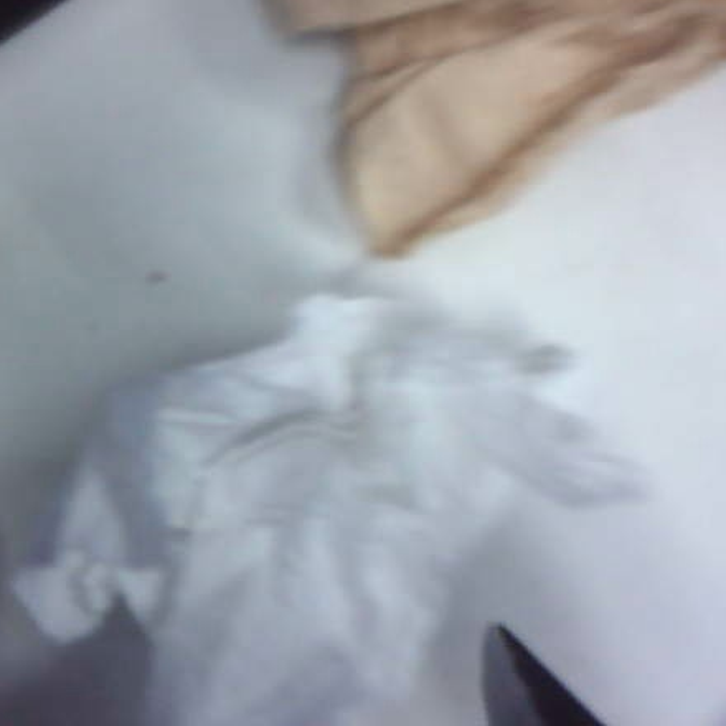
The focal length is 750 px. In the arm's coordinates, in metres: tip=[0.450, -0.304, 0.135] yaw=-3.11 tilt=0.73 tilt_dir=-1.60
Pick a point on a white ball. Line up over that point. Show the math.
White ball: pixel (334, 497)
Spot straight below the gripper: (199, 597)
Offset right in the picture ≈ 0.024 m
Offset up in the picture ≈ 0.017 m
Picture right, in the arm's axes = (cos(yaw), sin(yaw)) = (cos(-3.11), sin(-3.11)) = (-1.000, -0.032)
Picture up, in the arm's axes = (-sin(yaw), cos(yaw)) = (0.032, -1.000)
Move = offset right * picture right + offset up * picture up = 0.024 * (-1.000, -0.032) + 0.017 * (0.032, -1.000) = (-0.023, -0.018) m
Target = tip + move = (0.450, -0.304) + (-0.023, -0.018) = (0.427, -0.322) m
Distance to move = sqrt((-0.023)^2 + (-0.018)^2) = 0.029 m
Lined up to begin with (within 0.02 m)? 0.029 >= 0.02, so no
